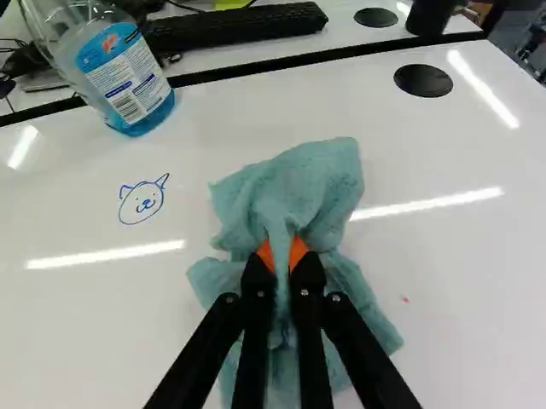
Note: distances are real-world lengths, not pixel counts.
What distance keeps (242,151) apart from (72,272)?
0.24 metres

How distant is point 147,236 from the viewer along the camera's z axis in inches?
9.19

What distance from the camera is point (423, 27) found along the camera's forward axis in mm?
364

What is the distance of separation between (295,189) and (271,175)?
2.3 cm

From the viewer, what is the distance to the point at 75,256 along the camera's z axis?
8.95 inches

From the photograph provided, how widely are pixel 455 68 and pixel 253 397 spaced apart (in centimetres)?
50.5

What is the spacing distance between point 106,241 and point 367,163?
1.074 feet

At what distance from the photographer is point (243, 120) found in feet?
1.01

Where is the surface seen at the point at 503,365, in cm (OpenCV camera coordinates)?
(18.4, 12.7, 15.8)

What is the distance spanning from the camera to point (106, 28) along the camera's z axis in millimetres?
220

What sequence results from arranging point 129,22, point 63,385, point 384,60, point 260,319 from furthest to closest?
point 384,60 → point 129,22 → point 63,385 → point 260,319

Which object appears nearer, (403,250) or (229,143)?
(403,250)

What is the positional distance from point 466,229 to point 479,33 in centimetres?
44.7

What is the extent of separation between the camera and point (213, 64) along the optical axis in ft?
1.23

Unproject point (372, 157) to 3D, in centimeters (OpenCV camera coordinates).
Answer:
(11.8, -7.1, 26.2)

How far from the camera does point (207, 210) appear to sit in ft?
0.80

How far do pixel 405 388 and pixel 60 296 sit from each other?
310 millimetres

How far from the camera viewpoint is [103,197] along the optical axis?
262mm

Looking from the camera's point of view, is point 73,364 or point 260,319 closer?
point 260,319

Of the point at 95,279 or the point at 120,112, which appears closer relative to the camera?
the point at 95,279

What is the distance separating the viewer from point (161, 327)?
190mm

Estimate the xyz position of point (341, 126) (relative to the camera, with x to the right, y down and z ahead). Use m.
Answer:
(0.087, -0.122, 0.289)

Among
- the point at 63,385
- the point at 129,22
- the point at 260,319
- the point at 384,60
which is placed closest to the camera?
the point at 260,319
